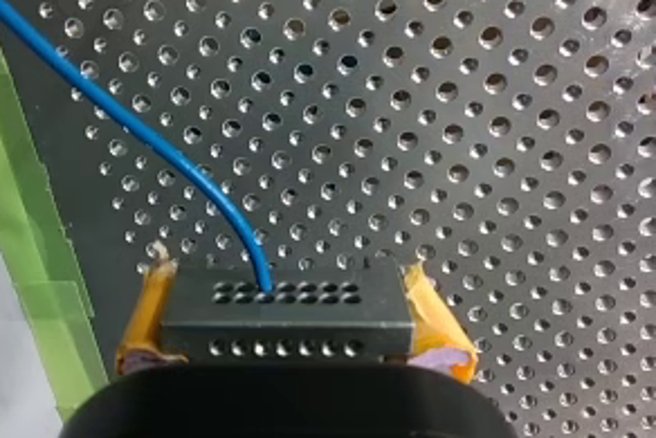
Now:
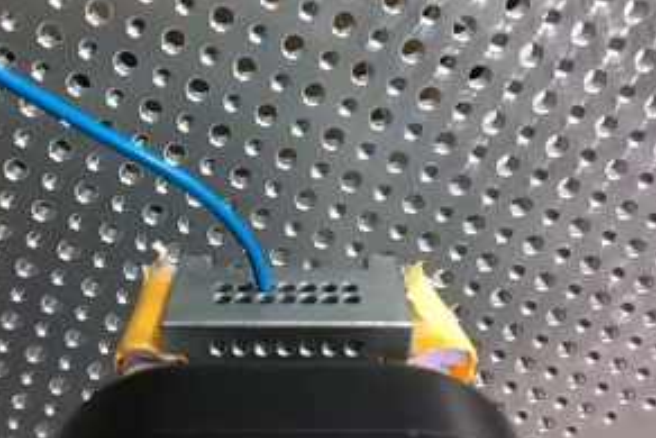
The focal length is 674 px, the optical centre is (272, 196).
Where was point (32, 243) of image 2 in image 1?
[272, 219]
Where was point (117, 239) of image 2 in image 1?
[342, 233]
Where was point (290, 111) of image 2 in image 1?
[525, 169]
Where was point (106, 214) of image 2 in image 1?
[340, 212]
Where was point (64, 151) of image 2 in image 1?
[322, 154]
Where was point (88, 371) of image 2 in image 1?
hidden
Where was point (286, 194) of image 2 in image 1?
[496, 234]
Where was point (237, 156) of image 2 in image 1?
[465, 193]
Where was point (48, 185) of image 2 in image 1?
[302, 178]
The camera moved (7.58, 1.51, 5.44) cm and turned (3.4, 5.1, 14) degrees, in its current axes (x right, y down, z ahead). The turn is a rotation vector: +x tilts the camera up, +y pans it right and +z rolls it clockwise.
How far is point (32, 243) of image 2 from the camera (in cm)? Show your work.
Match in image 1: (272, 219)
Lens distortion: small
Without the rotation = (272, 219) rotated by (-3.4, -5.1, -14) degrees = (223, 266)
Shift in x = 223 − 32 = 191 px
Pixels from centre = 223 − 272 = -49 px
Depth = (focal length × move right − pixels from centre × move ahead) ÷ shift = (674 × 7.58 − (-49) × 5.44) ÷ 191 = (5108.92 − (-266.56)) ÷ 191 = 5375.48 ÷ 191 = 28.1 cm
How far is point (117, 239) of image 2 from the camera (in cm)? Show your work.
Match in image 1: (342, 233)
Lens distortion: small
Without the rotation = (342, 233) rotated by (-3.4, -5.1, -14) degrees = (294, 262)
Shift in x = 294 − 117 = 177 px
Pixels from centre = 294 − 272 = 22 px
Depth = (focal length × move right − pixels from centre × move ahead) ÷ shift = (674 × 7.58 − 22 × 5.44) ÷ 177 = (5108.92 − 119.68) ÷ 177 = 4989.24 ÷ 177 = 28.2 cm
